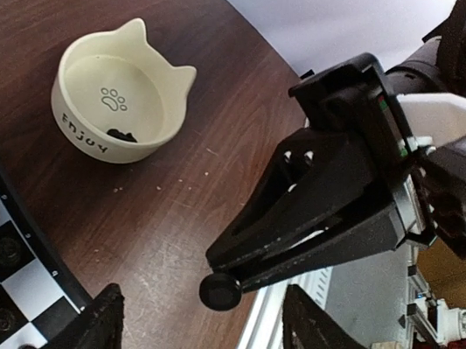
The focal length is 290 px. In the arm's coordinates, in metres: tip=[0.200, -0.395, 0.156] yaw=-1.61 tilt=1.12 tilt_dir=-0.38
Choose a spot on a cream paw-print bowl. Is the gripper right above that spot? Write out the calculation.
Cream paw-print bowl: pixel (120, 97)
Where the gripper would land: (93, 302)
Error right in the image: about -0.011 m (measured parallel to the ground, though from here the point appears right of the landing spot)
Error up in the image: about 0.187 m
Image right, in the arm's axes = (cos(yaw), sin(yaw)) = (cos(-1.61), sin(-1.61)) = (-0.039, -0.999)
Image up, in the arm's axes = (-sin(yaw), cos(yaw)) = (0.999, -0.039)
Move = error right * image right + error up * image up = -0.011 * (-0.039, -0.999) + 0.187 * (0.999, -0.039) = (0.187, 0.004) m
Target = tip + move = (0.200, -0.395) + (0.187, 0.004) = (0.387, -0.391) m
Length of the move = sqrt(0.187^2 + 0.004^2) = 0.187 m
Lined up (within 0.02 m)? 0.187 >= 0.02, so no
